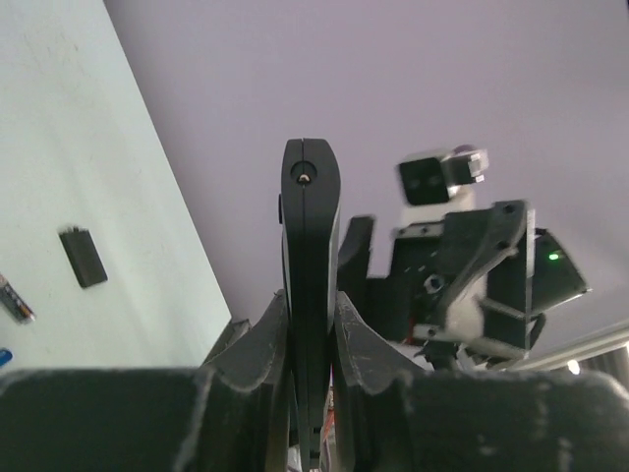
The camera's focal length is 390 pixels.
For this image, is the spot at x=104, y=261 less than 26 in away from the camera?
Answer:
Yes.
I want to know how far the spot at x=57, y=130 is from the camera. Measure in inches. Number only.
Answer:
16.1
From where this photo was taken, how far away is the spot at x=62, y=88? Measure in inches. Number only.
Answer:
17.5
